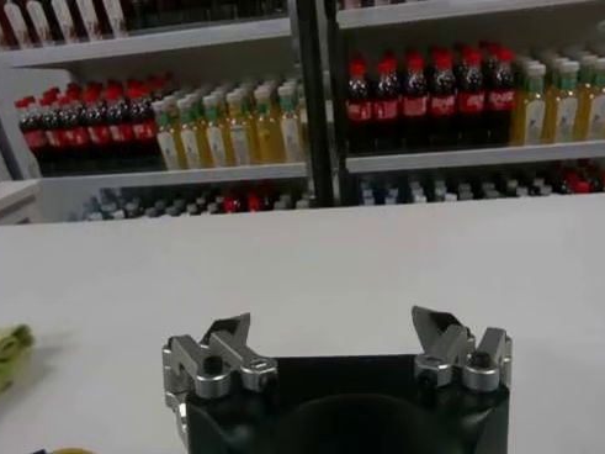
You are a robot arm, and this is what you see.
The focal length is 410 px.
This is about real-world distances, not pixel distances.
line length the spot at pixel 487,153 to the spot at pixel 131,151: 992 mm
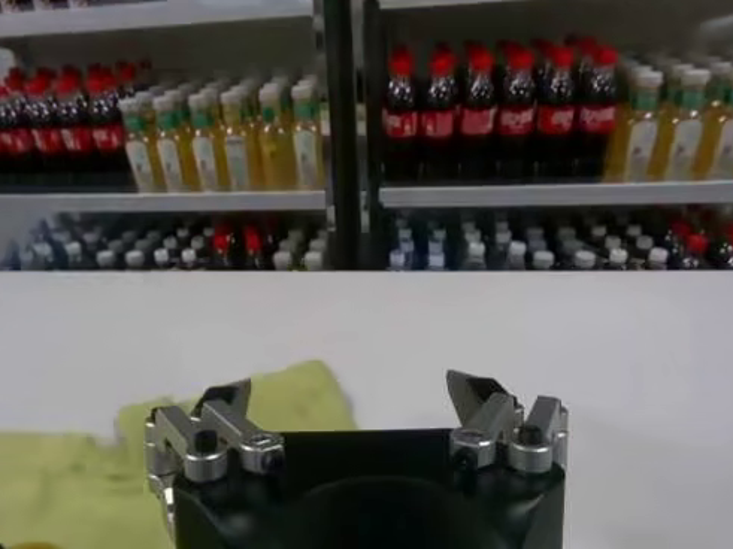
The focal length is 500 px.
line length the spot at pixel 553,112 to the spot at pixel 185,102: 735 mm
